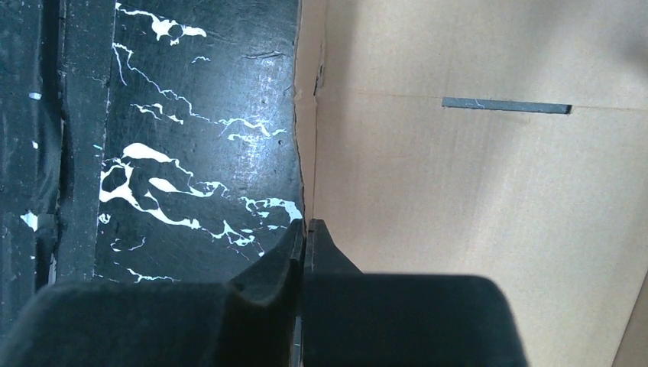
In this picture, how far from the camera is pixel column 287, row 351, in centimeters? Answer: 6.2 cm
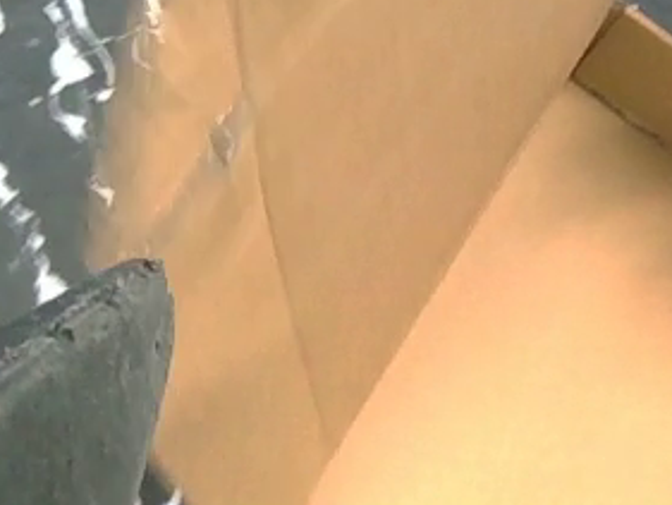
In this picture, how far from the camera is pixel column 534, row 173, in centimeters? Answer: 49.8 cm
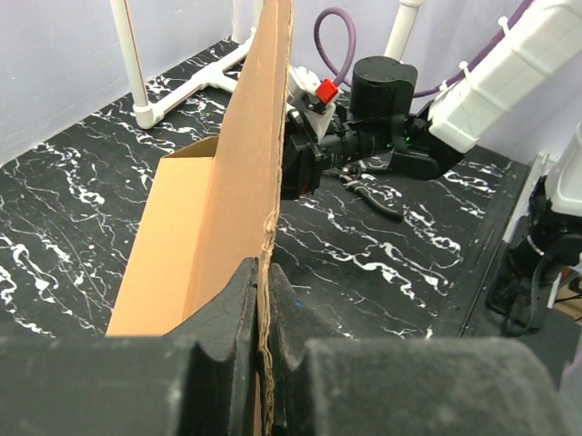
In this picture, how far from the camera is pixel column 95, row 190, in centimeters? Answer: 61.8 cm
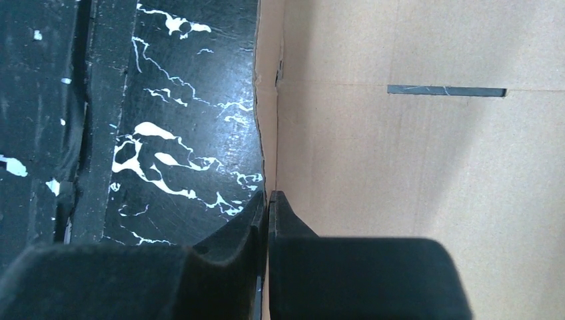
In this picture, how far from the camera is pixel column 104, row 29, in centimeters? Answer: 17.8 cm
